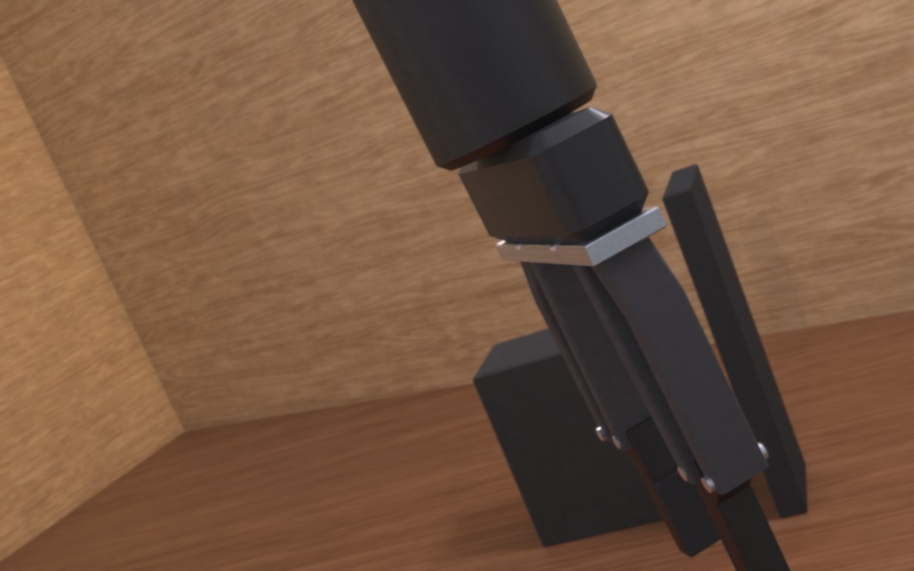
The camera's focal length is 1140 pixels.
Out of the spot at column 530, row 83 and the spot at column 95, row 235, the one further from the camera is the spot at column 95, row 235.
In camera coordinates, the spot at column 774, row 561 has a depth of 0.32 m.
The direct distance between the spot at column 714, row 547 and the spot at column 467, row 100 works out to 1.79 m.
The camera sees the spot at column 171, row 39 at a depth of 3.45 m.
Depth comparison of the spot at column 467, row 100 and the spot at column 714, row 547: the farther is the spot at column 714, row 547.
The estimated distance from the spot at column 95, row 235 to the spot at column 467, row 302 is 1.52 m.
